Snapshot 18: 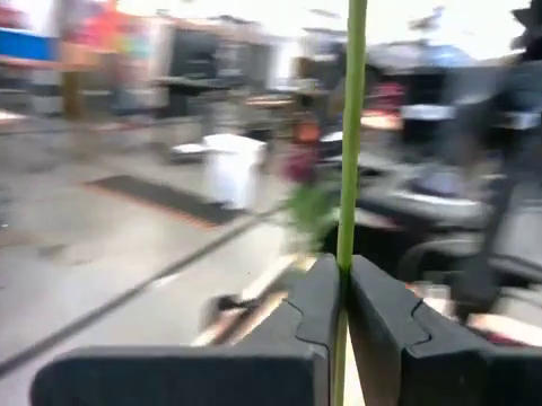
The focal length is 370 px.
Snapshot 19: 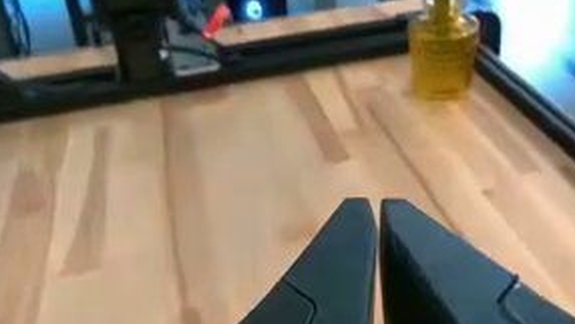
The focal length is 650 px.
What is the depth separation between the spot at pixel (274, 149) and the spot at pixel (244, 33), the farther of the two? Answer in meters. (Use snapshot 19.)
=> Around 0.25 m.
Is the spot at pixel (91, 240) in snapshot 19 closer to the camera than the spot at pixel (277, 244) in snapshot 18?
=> Yes.
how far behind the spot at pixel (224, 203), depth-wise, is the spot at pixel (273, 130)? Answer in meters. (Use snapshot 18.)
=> Around 1.60 m.
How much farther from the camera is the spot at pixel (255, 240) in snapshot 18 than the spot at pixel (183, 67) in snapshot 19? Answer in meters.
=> 2.11 m.
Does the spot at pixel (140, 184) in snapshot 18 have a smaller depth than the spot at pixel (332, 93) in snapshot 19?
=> No.
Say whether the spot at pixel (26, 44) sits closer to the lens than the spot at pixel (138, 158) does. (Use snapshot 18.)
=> Yes.
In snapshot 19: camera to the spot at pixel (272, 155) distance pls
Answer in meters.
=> Around 0.62 m.
